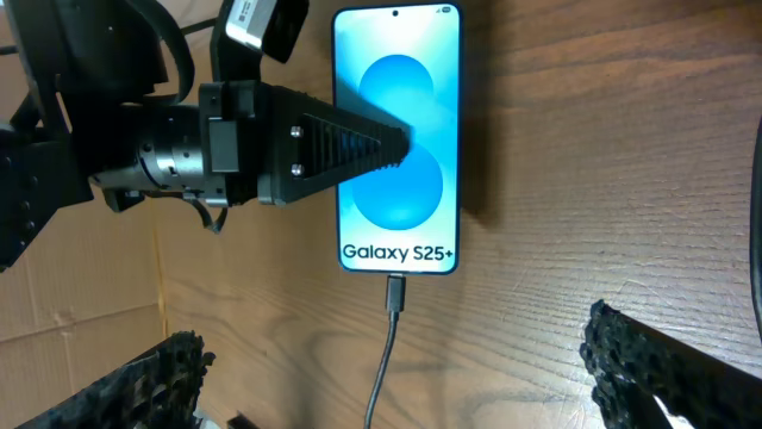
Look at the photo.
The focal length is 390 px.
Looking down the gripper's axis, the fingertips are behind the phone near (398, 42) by 0.16 m.
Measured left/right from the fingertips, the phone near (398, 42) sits 0.01 m to the right.
